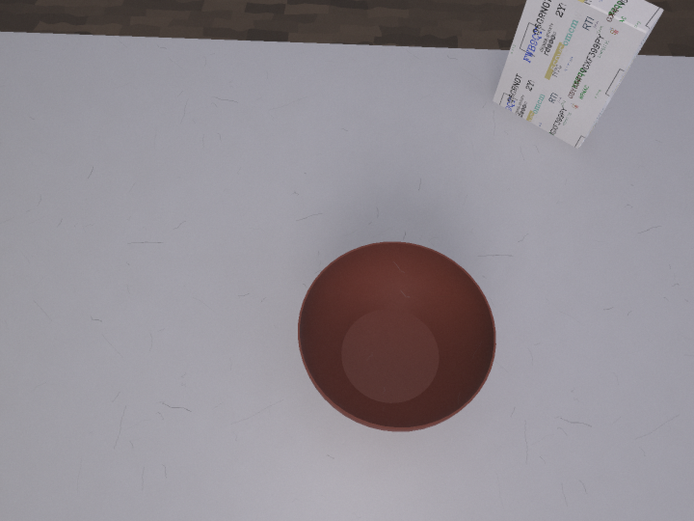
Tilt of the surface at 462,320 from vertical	32°
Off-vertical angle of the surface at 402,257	14°
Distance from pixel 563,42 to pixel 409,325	18.6 cm
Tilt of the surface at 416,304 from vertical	45°
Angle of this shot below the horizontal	63°
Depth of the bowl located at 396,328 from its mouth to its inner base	4.0 cm
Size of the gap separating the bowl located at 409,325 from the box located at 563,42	14.6 cm
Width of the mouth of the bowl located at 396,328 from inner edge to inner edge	9.3 cm
